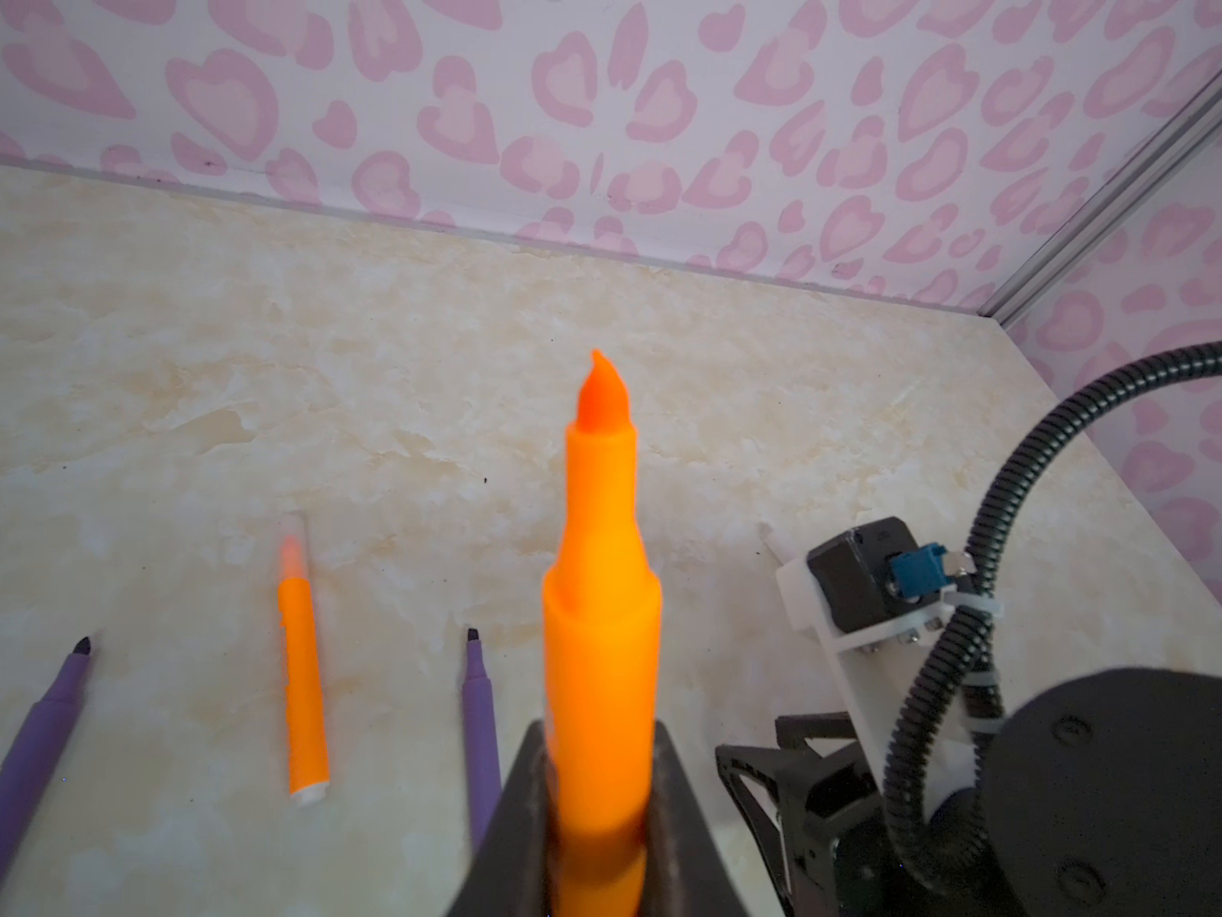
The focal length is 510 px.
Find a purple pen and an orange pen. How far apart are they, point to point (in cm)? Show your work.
Purple pen: pixel (40, 730), depth: about 21.0 cm
Orange pen: pixel (584, 575), depth: about 6.0 cm
Gap across the image: about 24.3 cm
Depth gap = 21.0 - 6.0 = 15.0 cm
Total distance = sqrt(gap across the image^2 + depth gap^2) = sqrt(24.3^2 + 15.0^2) = 28.6 cm
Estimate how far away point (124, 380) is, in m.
0.315
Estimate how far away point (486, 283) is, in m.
0.451
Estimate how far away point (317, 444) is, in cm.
32.5
